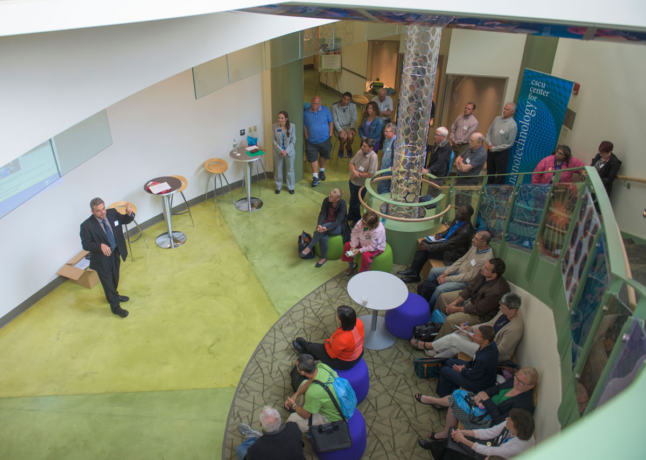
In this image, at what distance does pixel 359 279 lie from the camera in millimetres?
5973

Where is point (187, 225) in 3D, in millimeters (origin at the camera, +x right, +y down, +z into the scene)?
(-2452, -78, 8445)

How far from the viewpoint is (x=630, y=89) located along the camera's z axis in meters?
6.69

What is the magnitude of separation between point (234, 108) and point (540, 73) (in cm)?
575

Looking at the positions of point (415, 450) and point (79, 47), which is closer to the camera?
point (79, 47)

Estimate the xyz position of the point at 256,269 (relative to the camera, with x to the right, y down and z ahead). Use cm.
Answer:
(-105, 63, 734)

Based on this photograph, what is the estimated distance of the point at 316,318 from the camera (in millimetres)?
6332

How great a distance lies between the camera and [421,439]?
4645 mm

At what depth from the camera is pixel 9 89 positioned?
303 cm

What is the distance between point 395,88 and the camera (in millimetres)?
12406

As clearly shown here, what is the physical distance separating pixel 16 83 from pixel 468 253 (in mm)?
5053

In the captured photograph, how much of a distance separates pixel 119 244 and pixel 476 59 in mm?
7815

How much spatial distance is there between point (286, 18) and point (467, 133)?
463 cm

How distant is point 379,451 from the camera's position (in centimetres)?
461

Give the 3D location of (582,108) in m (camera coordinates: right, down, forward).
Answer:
(4.52, -2.11, 8.11)

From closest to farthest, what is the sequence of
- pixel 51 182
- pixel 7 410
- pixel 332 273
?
pixel 7 410
pixel 51 182
pixel 332 273

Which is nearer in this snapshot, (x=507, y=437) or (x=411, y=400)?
(x=507, y=437)

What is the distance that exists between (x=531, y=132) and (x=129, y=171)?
7.31 metres

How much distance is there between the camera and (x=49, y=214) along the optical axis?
6.47m

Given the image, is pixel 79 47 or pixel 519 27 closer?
pixel 79 47

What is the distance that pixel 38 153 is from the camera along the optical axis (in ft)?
18.6

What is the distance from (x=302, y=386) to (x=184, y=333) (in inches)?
81.4

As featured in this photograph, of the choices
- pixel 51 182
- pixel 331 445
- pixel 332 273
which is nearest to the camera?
pixel 331 445
